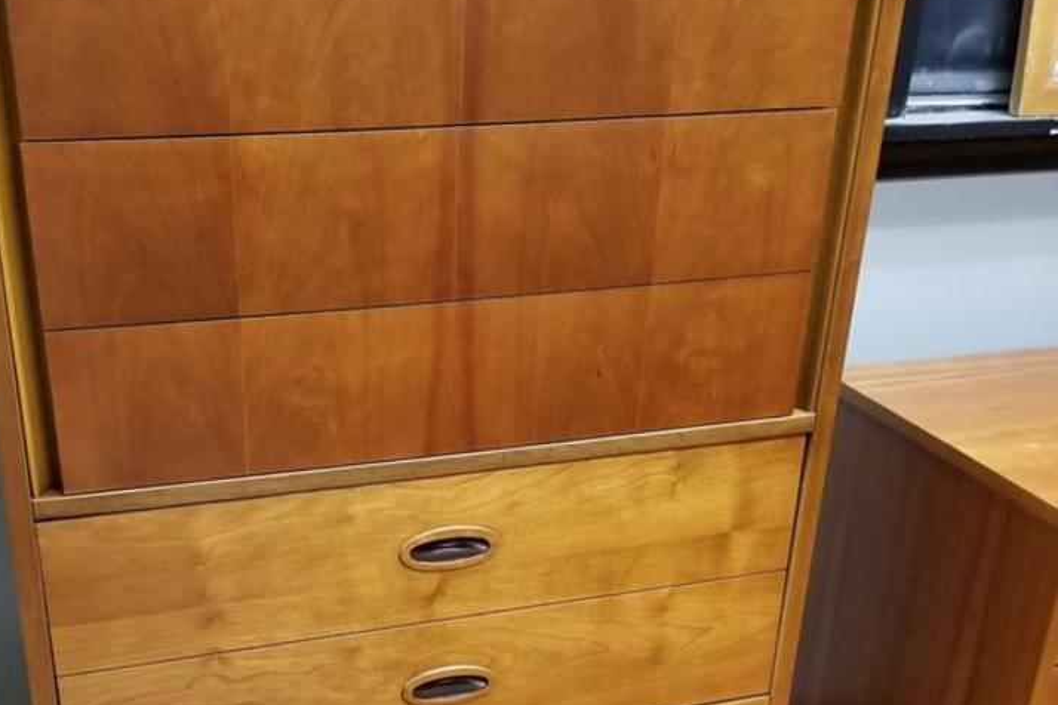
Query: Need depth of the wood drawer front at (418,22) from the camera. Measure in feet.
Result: Roughly 5 ft.
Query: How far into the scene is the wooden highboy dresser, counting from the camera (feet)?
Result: Roughly 6 ft.
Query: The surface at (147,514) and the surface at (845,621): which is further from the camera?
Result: The surface at (845,621).
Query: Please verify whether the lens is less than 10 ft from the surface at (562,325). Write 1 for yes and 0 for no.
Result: 1
